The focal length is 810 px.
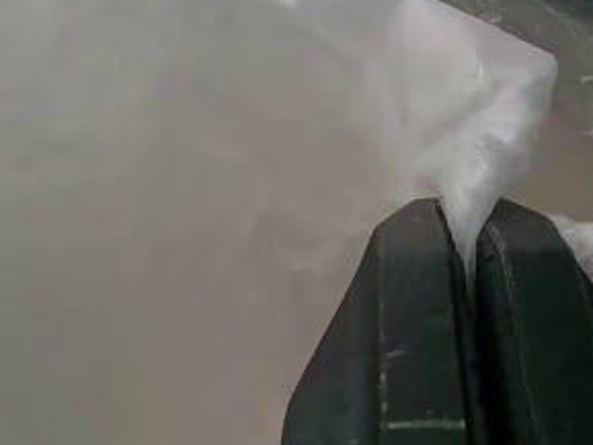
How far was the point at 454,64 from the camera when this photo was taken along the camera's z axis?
111 mm

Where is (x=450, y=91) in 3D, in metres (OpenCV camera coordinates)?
(0.021, -0.018, 0.108)

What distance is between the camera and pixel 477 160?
9.0cm

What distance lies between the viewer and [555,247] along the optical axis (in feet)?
0.24

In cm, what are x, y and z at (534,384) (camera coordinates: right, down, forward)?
(1.8, 1.3, 6.2)

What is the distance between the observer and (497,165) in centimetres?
9.0

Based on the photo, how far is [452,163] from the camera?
92 millimetres

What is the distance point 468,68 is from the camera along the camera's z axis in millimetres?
109

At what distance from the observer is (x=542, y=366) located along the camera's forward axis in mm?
63

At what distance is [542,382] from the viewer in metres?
0.06

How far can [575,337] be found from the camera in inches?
2.56
